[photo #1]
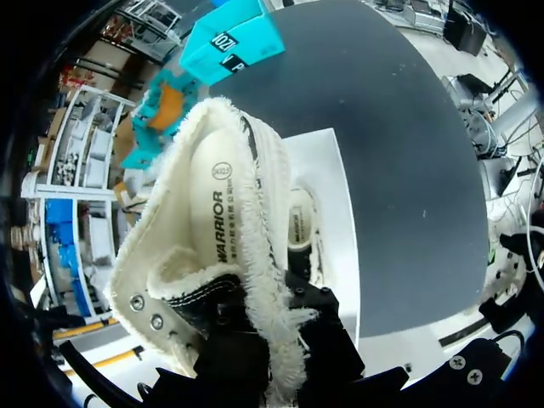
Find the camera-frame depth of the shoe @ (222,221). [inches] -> 4.5
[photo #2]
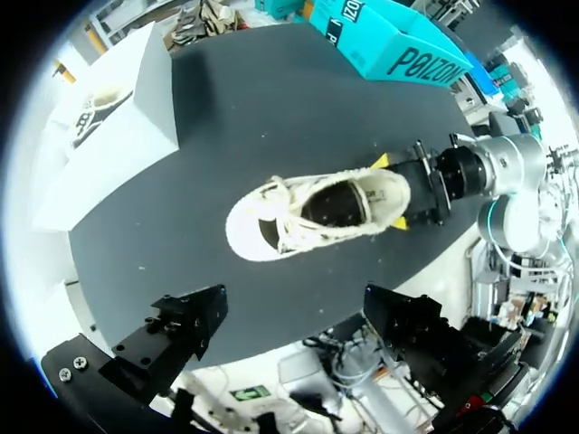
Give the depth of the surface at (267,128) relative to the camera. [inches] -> 11.0
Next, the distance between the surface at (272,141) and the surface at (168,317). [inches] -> 10.9
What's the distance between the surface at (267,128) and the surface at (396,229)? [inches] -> 10.9
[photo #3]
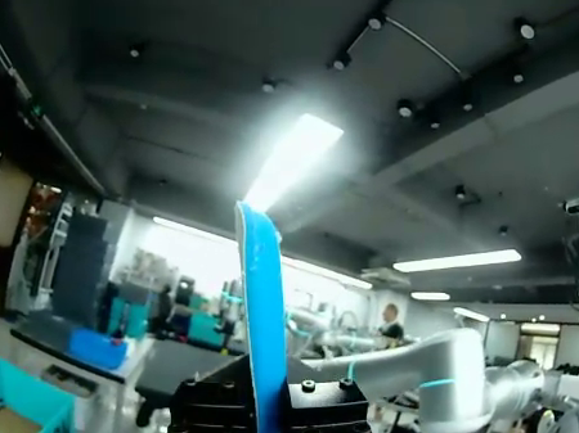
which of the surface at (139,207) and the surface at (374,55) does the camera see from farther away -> surface at (139,207)
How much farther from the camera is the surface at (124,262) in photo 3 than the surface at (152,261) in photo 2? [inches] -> 161.7
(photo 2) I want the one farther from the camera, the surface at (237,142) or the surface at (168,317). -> surface at (237,142)
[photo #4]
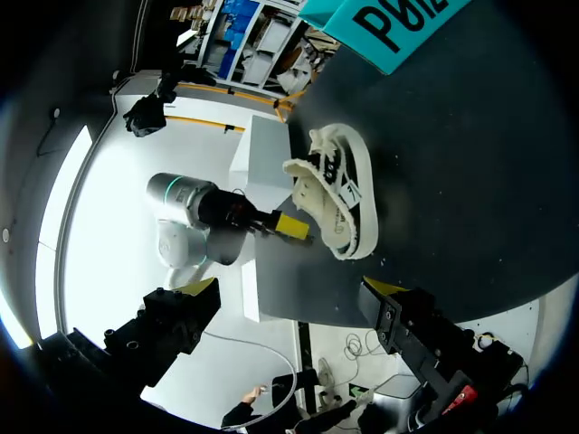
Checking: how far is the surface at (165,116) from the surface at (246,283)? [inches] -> 61.8
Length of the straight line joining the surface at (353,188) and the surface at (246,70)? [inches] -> 90.0
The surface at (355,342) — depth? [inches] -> 43.1
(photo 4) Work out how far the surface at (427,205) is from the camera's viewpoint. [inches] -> 8.0
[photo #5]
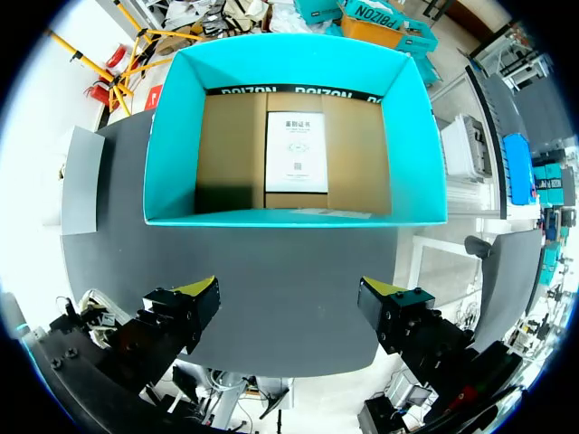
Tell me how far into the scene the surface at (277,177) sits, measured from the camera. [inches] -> 13.7
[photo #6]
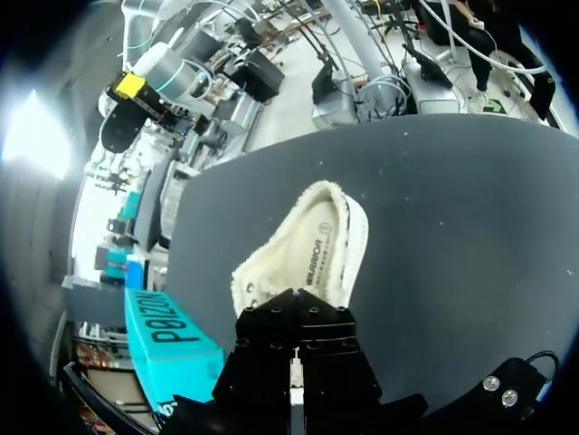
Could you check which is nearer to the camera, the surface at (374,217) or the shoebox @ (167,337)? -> surface at (374,217)
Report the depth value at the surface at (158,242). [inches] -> 39.4
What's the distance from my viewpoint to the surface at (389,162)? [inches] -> 8.0
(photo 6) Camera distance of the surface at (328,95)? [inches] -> 34.6
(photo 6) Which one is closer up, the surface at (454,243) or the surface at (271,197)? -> surface at (454,243)
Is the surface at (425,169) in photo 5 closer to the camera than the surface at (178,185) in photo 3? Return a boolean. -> True
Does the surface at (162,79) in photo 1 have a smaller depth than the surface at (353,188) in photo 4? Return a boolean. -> False
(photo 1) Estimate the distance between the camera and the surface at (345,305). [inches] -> 12.5
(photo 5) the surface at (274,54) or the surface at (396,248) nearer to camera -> surface at (274,54)
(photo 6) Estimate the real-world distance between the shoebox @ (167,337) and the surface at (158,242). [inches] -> 38.3
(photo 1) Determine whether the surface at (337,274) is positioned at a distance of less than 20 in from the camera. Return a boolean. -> True
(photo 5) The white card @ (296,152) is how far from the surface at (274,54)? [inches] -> 7.5
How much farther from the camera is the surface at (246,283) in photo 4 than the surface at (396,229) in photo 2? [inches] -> 44.2
